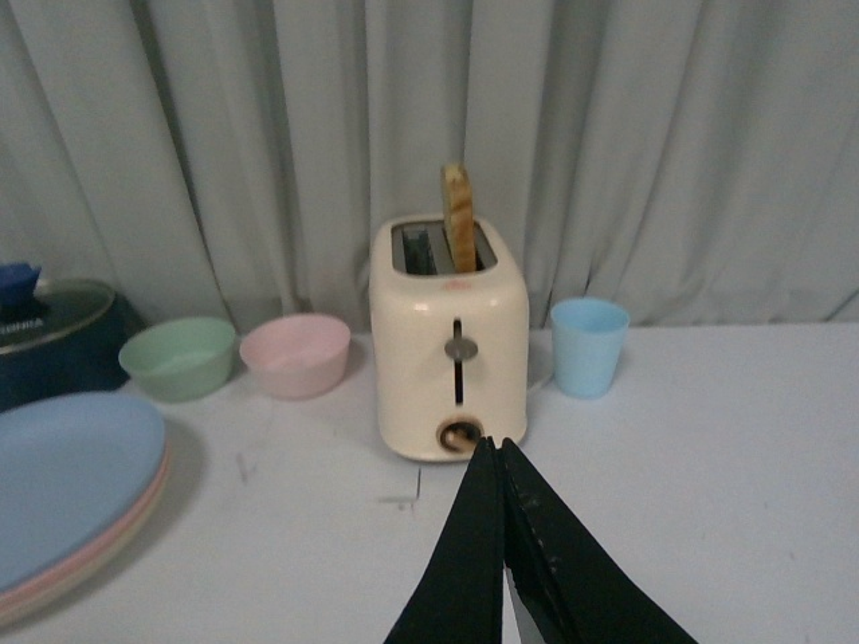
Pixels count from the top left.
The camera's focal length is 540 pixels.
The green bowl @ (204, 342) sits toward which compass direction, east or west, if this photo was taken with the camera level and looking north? west
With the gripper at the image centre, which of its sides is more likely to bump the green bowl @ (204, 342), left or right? left
